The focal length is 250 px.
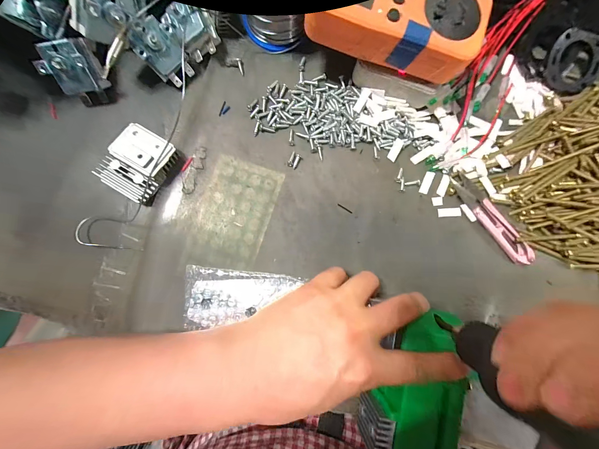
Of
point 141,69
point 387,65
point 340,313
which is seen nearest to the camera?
point 340,313

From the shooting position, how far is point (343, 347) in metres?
0.149

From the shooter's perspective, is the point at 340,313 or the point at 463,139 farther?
the point at 463,139

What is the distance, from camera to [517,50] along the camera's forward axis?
24.5cm

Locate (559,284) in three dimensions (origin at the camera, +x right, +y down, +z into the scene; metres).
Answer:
(0.243, 0.056, 0.235)

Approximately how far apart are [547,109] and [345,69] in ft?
0.648

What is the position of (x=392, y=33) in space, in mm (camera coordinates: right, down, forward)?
(64, -132, 174)

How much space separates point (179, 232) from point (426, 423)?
23.6 cm

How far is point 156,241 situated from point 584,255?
0.385m

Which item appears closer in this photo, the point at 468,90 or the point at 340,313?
the point at 340,313

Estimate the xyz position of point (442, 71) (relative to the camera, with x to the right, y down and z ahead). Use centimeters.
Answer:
(10.9, -11.6, 19.2)

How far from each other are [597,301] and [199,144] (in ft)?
1.301

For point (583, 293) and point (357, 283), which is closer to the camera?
point (357, 283)

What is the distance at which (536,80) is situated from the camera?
0.244 metres

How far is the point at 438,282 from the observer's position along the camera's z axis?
0.230m

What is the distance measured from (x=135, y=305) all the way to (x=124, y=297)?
12 millimetres

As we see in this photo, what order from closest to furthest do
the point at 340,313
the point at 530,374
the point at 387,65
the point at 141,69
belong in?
1. the point at 530,374
2. the point at 340,313
3. the point at 387,65
4. the point at 141,69

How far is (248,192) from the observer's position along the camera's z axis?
227 mm

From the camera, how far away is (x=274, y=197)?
0.228 metres

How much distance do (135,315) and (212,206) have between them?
111 mm

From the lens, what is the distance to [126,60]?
22.4 centimetres

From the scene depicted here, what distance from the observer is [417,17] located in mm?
174

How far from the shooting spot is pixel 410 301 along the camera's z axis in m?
0.166
